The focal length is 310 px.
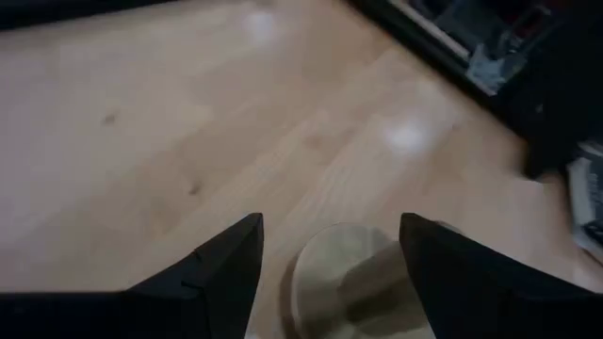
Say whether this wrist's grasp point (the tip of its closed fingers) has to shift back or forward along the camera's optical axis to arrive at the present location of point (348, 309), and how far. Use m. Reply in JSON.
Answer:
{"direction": "forward", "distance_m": 0.063}

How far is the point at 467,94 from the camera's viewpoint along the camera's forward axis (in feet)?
1.513

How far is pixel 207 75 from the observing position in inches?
9.95

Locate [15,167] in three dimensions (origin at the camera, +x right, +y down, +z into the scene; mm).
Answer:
(-145, -2, 151)

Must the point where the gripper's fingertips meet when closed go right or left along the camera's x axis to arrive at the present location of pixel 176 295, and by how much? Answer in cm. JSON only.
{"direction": "left", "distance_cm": 3.1}

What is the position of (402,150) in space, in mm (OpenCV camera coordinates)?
(100, -22, 310)

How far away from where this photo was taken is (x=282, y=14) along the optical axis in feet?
1.206

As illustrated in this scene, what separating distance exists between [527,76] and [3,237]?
55.2 centimetres

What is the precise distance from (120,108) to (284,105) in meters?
0.128

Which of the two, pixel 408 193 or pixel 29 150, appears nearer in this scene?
pixel 29 150

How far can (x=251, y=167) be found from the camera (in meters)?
0.218

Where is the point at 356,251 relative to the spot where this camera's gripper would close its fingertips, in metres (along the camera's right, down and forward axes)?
(0.026, 0.036, 0.099)

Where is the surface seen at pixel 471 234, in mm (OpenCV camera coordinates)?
(154, 58, 278)

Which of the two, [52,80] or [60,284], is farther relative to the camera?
[52,80]

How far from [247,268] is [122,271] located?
9.7 cm

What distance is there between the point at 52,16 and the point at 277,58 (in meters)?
0.180

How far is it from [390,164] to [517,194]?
183mm

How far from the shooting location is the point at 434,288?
0.083 metres

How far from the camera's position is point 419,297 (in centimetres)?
9.2

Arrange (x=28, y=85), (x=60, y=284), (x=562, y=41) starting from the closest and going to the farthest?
(x=60, y=284) < (x=28, y=85) < (x=562, y=41)

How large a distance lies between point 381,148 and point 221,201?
6.69 inches

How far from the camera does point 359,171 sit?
0.265 metres

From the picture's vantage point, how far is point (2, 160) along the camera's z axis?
151 mm

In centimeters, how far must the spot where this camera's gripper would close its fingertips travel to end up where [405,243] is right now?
2.6

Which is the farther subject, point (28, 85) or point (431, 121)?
point (431, 121)

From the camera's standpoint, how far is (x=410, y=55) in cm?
46.1

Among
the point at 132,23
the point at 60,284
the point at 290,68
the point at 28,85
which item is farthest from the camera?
the point at 290,68
